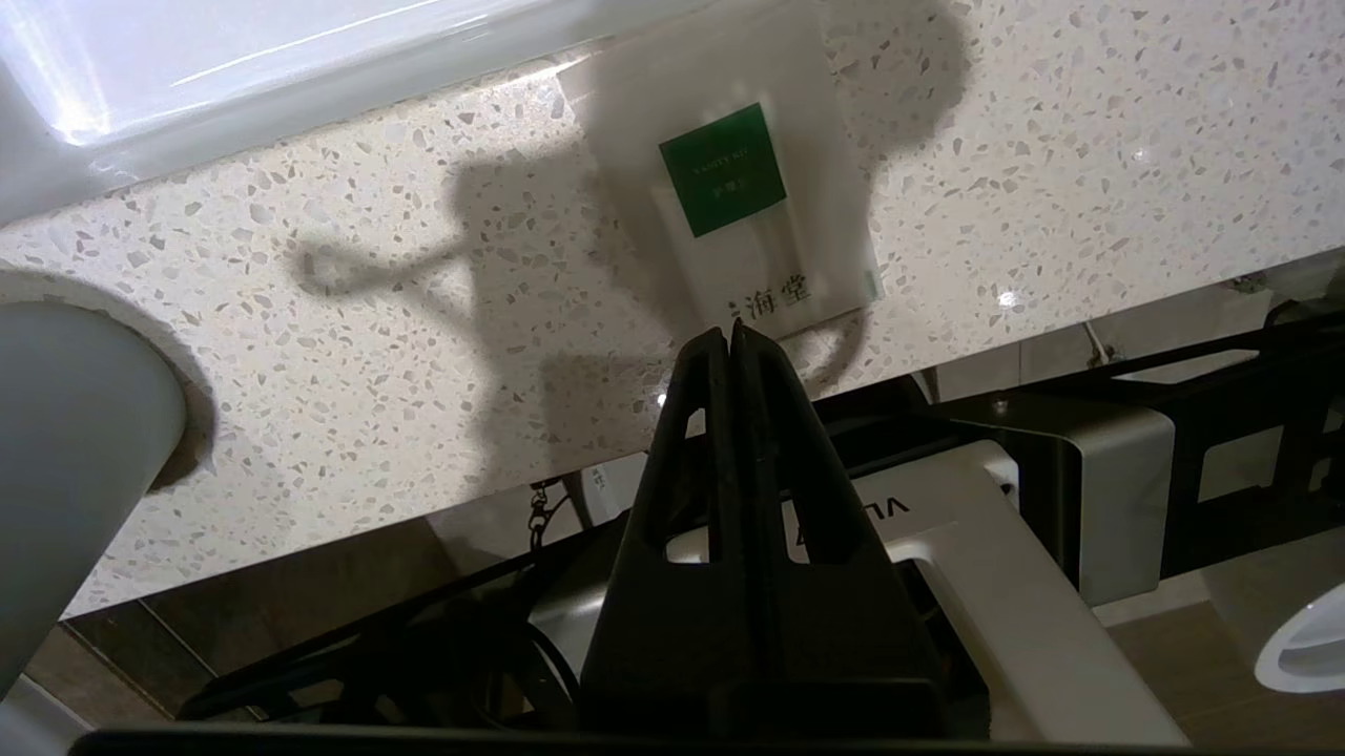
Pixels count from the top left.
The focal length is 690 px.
(1) Edge to edge, how wide is the flat whitish sachet @ [736, 198]?
Options: 1.4 cm | 2.9 cm | 0.6 cm
Solution: 2.9 cm
